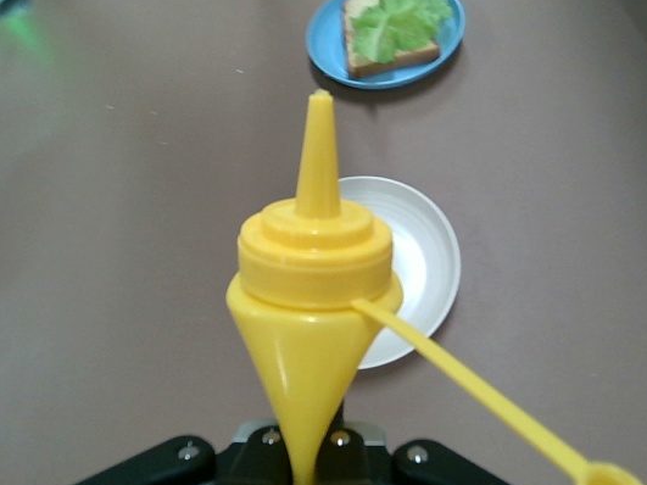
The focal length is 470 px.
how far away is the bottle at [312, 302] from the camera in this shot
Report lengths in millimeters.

The camera is 110 mm from the bottle at [312, 302].

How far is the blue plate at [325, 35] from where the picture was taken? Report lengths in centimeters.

Around 61.4 cm.

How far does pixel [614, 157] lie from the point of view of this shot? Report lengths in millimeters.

Estimated at 461 mm.

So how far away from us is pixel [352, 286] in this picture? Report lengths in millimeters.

About 110 mm.

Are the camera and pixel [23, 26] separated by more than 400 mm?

Yes

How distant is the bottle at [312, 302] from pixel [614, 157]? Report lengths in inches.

The distance is about 18.6 in.

